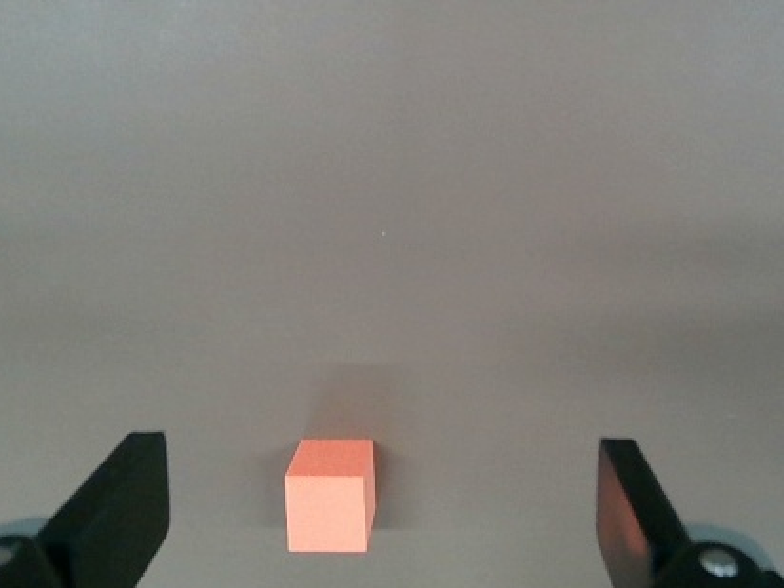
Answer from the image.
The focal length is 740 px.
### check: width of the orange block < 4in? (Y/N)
Y

